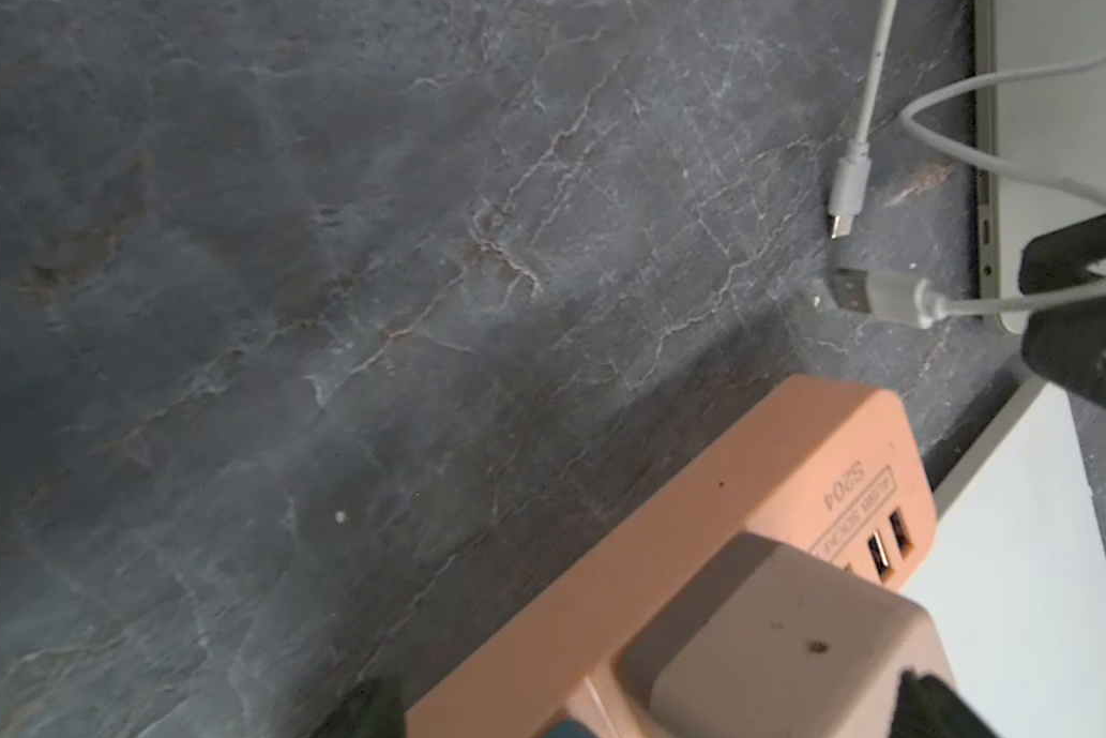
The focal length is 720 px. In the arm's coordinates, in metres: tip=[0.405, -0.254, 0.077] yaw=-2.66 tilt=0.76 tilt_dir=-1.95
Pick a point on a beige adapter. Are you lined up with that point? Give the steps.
Beige adapter: at (770, 662)
Where the gripper would land if it went straight down: (453, 557)
Gap right in the image: about 0.033 m
Gap up in the image: about -0.007 m
Image right, in the arm's axes = (cos(yaw), sin(yaw)) = (cos(-2.66), sin(-2.66)) = (-0.886, -0.463)
Image up, in the arm's axes = (-sin(yaw), cos(yaw)) = (0.463, -0.886)
Move = gap right * image right + gap up * image up = 0.033 * (-0.886, -0.463) + (-0.007) * (0.463, -0.886) = (-0.032, -0.009) m
Goal = tip + move = (0.405, -0.254) + (-0.032, -0.009) = (0.373, -0.263) m
Length of the move = sqrt((-0.032)^2 + (-0.009)^2) = 0.033 m
Lined up (within 0.02 m)? 0.033 >= 0.02, so no
